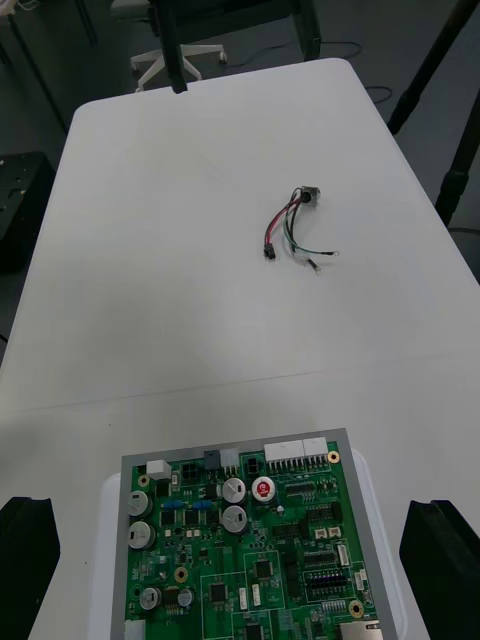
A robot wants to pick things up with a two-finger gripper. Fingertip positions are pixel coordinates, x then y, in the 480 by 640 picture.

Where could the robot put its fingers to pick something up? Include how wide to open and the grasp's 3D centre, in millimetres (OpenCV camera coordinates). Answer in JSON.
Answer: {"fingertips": [[262, 459], [267, 527]], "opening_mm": 50, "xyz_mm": [24, 134, 307]}

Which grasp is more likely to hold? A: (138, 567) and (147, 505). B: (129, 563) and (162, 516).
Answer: B

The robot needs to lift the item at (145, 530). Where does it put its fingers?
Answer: [[103, 547], [182, 522]]

